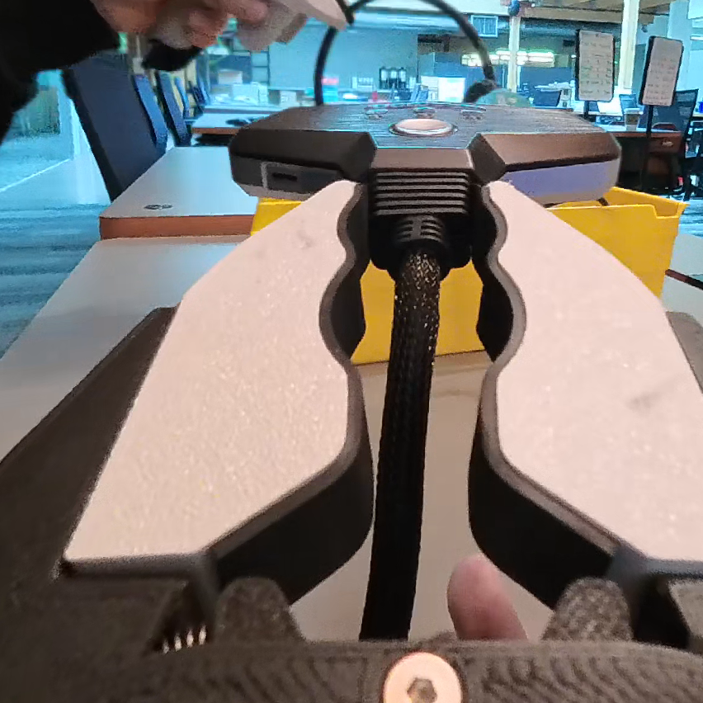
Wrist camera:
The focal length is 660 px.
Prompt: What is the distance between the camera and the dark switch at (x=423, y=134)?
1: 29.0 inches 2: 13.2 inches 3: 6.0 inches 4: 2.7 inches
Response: 3

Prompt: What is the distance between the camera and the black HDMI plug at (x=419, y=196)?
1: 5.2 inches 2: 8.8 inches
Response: 1

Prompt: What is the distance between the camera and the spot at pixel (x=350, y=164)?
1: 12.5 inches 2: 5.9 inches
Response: 2

